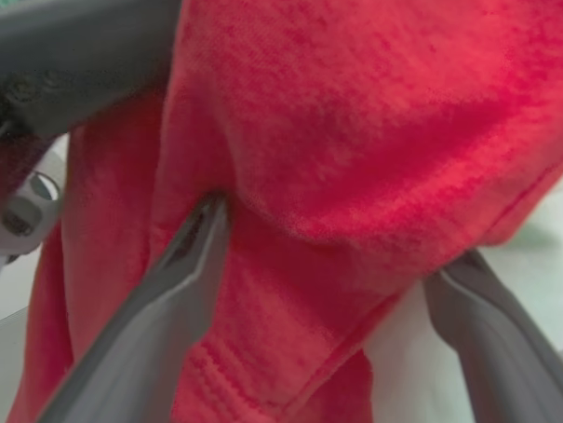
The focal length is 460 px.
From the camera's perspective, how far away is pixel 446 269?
0.09m

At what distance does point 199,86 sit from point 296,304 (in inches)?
2.10

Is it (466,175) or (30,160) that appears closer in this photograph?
(466,175)

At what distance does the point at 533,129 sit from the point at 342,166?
3.5 cm

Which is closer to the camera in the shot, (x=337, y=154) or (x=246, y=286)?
(x=337, y=154)

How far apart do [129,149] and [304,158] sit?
0.172 ft

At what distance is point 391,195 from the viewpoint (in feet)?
0.28

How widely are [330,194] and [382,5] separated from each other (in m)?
0.04

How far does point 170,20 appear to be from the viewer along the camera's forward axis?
9.3 centimetres

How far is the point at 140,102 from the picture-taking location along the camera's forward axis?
0.11 meters

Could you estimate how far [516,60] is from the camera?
3.10 inches

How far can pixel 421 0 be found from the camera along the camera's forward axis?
79mm

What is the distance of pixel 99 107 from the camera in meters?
0.10

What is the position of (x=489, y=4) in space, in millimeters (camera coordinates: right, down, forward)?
(38, -38, 79)

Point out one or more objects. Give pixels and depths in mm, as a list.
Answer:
- clothing (408, 22): 79 mm

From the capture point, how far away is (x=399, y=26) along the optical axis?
7.9 centimetres

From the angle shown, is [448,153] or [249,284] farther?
[249,284]

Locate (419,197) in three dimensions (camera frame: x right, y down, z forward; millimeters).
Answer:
(25, -3, 83)
